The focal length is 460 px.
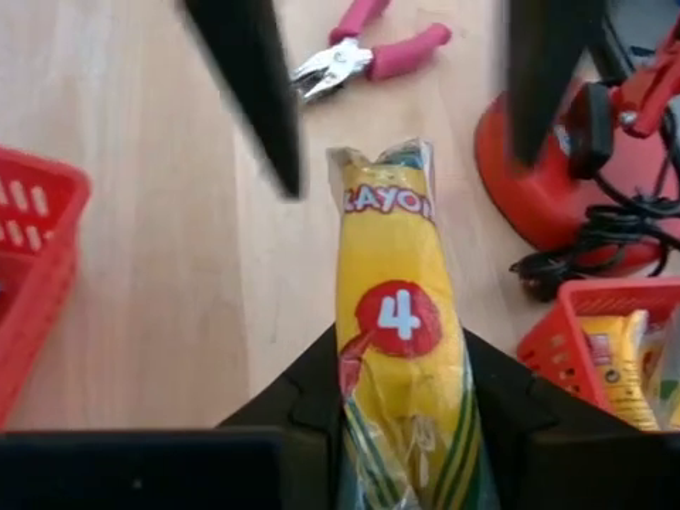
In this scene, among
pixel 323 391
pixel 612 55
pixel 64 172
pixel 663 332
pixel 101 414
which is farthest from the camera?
pixel 612 55

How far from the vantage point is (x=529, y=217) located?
0.265m

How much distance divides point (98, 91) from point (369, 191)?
0.690 ft

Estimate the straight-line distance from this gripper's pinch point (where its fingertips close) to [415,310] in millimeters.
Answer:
34

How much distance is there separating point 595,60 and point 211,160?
1.116 feet

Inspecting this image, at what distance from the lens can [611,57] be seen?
373 millimetres

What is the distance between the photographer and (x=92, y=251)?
0.203 meters

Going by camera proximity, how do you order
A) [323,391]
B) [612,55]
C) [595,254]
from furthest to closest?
[612,55], [595,254], [323,391]

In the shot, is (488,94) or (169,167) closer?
(169,167)

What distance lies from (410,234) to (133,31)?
0.255m

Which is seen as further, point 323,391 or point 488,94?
point 488,94

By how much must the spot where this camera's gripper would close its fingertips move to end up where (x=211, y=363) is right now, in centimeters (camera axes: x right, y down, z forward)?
(-6.7, 2.7, 8.6)

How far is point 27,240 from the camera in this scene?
18.5 centimetres

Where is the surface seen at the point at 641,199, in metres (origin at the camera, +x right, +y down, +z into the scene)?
(0.165, -0.031, 0.246)

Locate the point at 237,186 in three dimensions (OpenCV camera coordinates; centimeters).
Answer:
(-5.3, -3.5, 23.8)

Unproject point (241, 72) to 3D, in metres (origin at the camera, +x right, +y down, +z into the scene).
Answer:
(-0.016, -0.031, 0.077)

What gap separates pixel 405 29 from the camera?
337mm

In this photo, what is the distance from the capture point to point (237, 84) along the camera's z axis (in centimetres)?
7.8

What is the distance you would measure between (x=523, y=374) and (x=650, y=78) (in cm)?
25.3

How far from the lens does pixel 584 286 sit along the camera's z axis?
0.195 m

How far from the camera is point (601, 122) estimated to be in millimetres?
259

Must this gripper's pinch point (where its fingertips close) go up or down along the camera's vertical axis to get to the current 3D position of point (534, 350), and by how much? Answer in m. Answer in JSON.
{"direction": "down", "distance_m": 0.027}

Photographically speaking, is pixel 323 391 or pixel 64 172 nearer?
pixel 323 391

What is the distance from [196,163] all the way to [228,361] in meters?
0.104

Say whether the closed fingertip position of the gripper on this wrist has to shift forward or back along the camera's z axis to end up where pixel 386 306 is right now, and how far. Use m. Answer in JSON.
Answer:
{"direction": "back", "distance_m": 0.032}

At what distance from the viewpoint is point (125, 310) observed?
0.195m

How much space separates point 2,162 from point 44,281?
0.045 m
